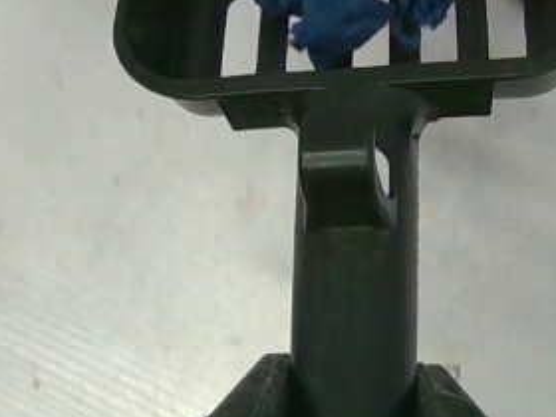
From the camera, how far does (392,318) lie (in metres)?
0.13

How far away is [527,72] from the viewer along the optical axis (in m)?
0.14

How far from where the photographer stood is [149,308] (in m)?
0.30

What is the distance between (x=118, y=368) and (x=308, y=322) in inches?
7.43

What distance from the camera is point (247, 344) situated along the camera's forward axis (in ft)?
0.97

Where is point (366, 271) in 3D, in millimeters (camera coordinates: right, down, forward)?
(15, 11, 130)

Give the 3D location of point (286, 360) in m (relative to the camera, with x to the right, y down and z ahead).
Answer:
(0.002, 0.028, 0.141)

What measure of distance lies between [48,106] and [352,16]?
0.18 metres

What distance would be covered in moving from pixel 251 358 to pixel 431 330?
0.225 feet

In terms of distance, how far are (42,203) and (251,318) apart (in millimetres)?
94

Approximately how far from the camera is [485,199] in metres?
0.29

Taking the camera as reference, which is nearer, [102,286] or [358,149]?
[358,149]

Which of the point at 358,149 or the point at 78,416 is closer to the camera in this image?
the point at 358,149

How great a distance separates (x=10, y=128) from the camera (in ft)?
1.06

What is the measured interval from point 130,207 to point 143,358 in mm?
58

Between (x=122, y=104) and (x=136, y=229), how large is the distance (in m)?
0.05

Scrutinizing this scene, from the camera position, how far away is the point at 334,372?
0.406 feet

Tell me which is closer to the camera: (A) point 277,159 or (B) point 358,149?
(B) point 358,149

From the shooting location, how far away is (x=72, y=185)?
316 millimetres

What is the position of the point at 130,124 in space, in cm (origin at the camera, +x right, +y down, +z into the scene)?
(-5.7, -3.2, 31.6)

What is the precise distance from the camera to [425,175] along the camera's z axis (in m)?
0.29
